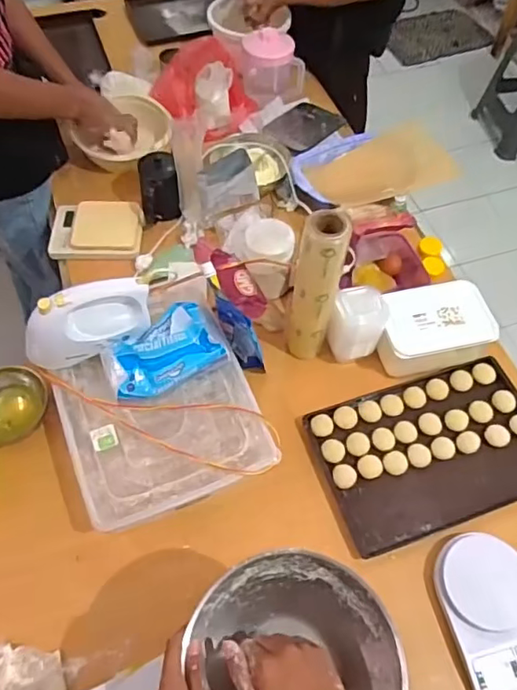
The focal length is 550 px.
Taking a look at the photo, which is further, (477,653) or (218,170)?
(218,170)

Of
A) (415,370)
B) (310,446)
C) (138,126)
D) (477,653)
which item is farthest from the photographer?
(138,126)

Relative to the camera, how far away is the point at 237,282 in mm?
879

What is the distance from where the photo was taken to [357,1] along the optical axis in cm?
129.7

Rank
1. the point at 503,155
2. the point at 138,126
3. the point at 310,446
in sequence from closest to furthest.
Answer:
the point at 310,446
the point at 138,126
the point at 503,155

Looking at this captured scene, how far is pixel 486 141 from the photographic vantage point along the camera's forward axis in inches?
98.38

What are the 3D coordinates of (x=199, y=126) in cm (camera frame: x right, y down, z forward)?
(-11.0, -41.1, 102.9)

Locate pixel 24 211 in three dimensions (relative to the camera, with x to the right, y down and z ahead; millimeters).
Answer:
(-490, -281, 1150)

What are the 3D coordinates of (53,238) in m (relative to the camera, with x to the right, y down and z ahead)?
(-0.400, -0.208, 1.073)

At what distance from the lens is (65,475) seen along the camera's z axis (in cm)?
82.7

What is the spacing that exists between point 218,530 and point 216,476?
0.334 feet

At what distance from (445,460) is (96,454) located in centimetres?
54.3

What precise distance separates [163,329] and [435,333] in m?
0.449

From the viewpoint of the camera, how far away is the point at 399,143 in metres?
1.167

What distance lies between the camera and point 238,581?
59.4cm

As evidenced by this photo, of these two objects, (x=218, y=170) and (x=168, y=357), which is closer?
(x=168, y=357)

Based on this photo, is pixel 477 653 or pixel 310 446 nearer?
pixel 477 653

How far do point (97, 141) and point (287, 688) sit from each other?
41.96 inches

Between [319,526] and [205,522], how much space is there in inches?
6.82

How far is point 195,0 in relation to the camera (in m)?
2.150

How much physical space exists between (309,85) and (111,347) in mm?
951

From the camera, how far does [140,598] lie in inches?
31.02

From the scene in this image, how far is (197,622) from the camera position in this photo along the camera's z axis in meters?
0.558
